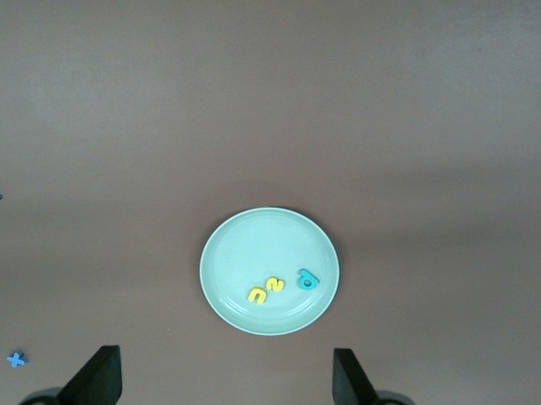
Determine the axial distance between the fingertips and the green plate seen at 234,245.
Around 14.3in
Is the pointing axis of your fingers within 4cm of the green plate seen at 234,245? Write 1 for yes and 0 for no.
1
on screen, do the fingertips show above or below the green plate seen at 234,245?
Below
